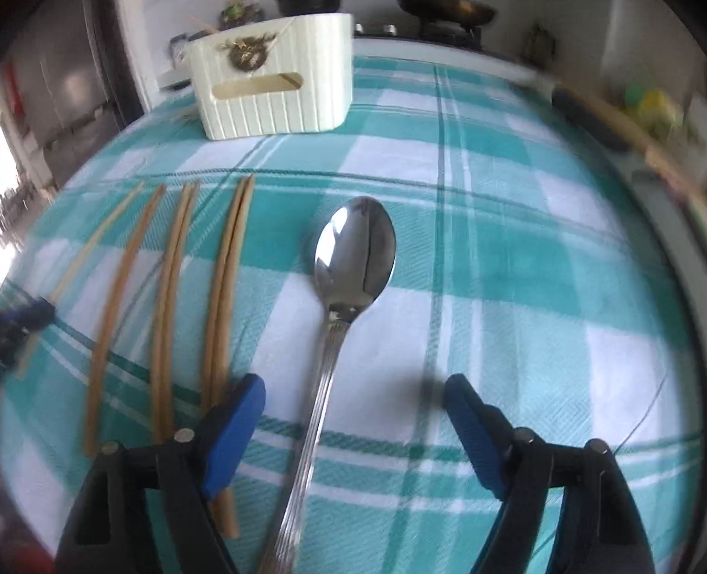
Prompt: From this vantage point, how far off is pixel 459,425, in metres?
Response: Roughly 0.09 metres.

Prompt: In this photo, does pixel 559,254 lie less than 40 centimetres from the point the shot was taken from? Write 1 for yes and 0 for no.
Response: 1

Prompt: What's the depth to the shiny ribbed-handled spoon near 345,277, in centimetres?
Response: Approximately 14 centimetres.

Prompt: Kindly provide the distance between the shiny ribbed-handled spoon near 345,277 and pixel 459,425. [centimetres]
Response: The distance is about 9 centimetres.

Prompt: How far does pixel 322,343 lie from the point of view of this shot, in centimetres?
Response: Approximately 13 centimetres.

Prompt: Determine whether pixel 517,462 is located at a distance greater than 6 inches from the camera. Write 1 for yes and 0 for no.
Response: 0

